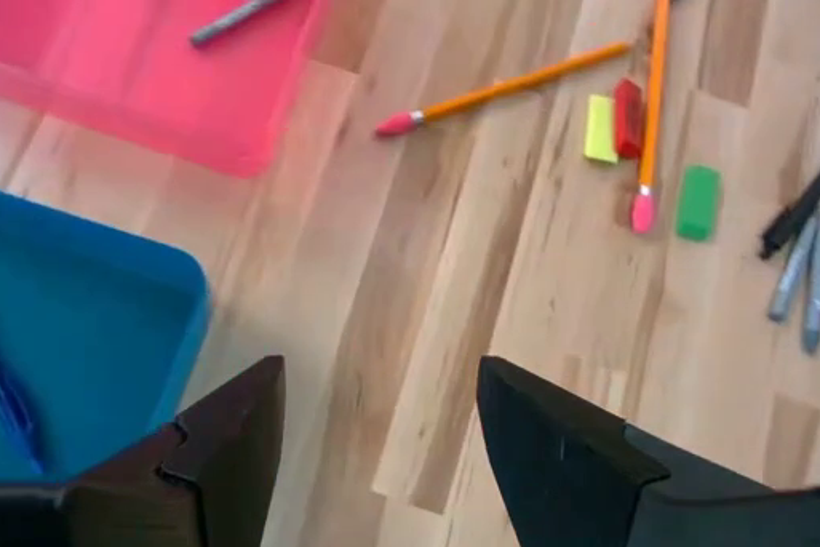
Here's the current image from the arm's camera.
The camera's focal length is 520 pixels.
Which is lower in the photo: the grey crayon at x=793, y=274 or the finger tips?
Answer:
The finger tips.
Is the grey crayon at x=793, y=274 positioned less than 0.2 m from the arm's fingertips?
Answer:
No.
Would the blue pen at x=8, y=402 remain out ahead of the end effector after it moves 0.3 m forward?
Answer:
No.
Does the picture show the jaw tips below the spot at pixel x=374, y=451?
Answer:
No.
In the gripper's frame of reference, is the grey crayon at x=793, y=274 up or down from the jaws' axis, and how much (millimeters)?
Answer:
Down by 47 mm.
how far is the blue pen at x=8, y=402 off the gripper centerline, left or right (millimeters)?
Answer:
Left by 197 mm.
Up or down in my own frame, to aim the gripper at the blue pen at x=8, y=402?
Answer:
Down.
